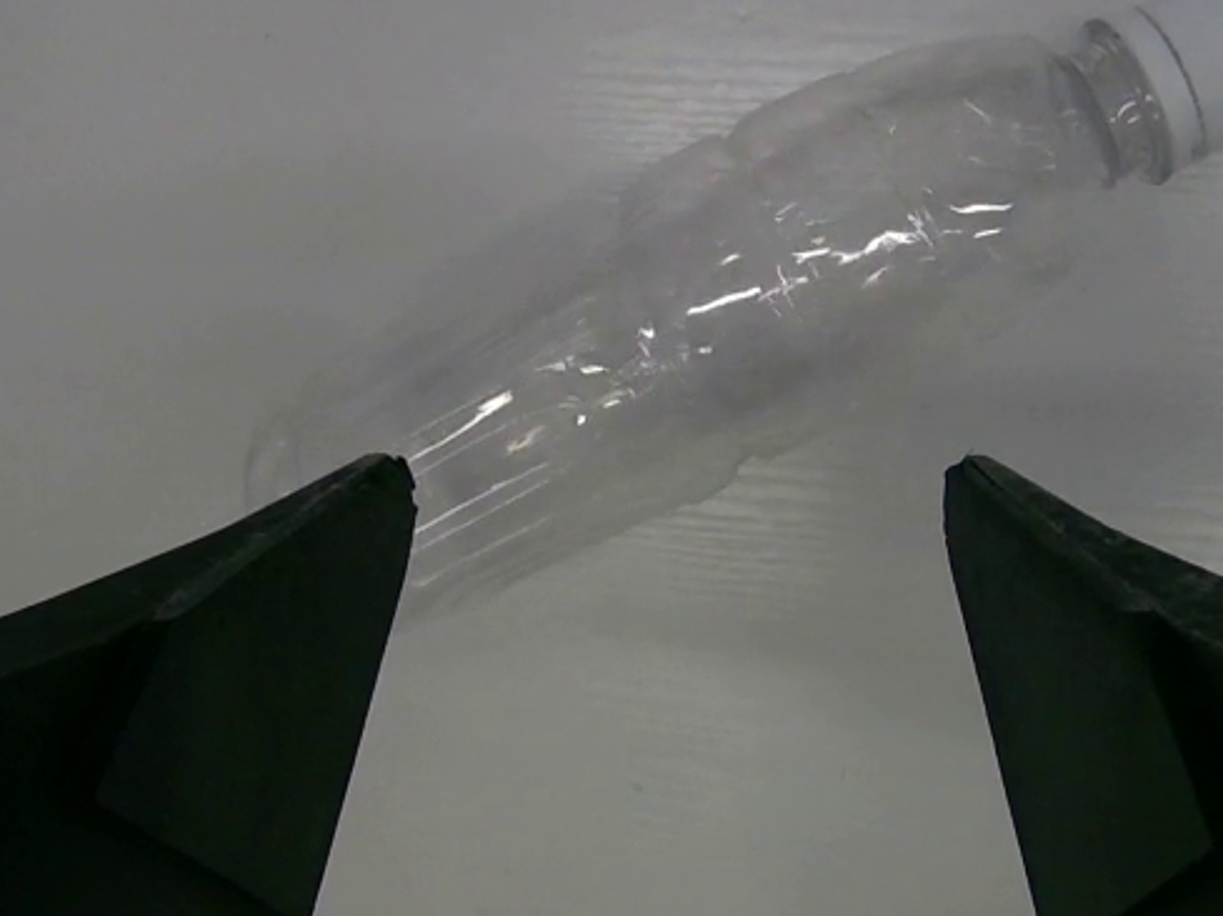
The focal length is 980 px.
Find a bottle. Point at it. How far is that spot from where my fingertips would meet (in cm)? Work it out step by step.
Where the fingertips would meet: pixel (673, 466), depth ≈ 14.9 cm
Bottle: pixel (586, 376), depth ≈ 24.4 cm
Ahead = object depth − fingertip depth = 24.4 − 14.9 = 9.5 cm
Right of the fingertips ≈ -2.6 cm
Down from the fingertips ≈ -1.2 cm
Distance = √(ahead² + right² + down²) = √(9.5² + (-2.6)² + (-1.2)²) = 9.9 cm
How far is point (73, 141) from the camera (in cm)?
27.1
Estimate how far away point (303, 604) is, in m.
0.112
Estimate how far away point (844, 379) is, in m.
0.230
